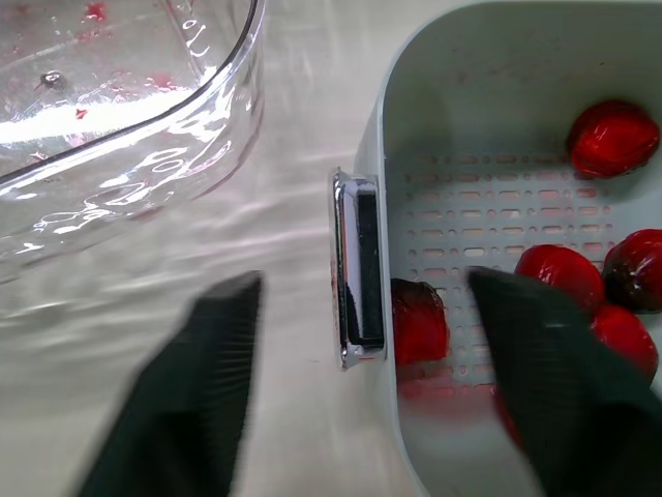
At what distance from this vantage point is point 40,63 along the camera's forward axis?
0.151 metres

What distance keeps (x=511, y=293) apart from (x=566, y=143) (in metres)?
0.104

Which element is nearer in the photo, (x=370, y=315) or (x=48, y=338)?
(x=370, y=315)

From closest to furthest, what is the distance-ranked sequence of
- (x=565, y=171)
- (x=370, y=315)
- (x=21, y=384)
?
(x=370, y=315) < (x=21, y=384) < (x=565, y=171)

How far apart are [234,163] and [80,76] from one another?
0.068 meters

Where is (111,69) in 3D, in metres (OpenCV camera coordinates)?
(-0.084, -0.069, 0.153)

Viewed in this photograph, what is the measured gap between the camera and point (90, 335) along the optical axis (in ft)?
0.458

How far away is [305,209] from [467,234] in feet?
0.208

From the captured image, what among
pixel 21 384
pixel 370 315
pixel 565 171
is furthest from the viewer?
pixel 565 171

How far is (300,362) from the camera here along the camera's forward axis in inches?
5.59

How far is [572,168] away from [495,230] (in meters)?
0.042

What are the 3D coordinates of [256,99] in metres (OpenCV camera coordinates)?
(-0.029, -0.057, 0.154)

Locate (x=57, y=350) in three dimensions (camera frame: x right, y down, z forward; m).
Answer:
(-0.095, 0.035, 0.138)

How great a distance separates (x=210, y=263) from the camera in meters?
0.146

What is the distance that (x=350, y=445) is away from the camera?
139 mm

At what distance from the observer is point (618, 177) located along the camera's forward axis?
0.530ft

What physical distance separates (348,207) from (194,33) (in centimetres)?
11.1

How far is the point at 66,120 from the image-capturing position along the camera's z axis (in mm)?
149

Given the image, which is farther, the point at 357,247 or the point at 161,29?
the point at 161,29

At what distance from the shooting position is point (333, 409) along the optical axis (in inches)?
5.52

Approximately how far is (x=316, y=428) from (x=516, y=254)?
99 millimetres

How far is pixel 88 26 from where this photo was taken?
0.154 m

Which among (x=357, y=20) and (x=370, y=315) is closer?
(x=370, y=315)
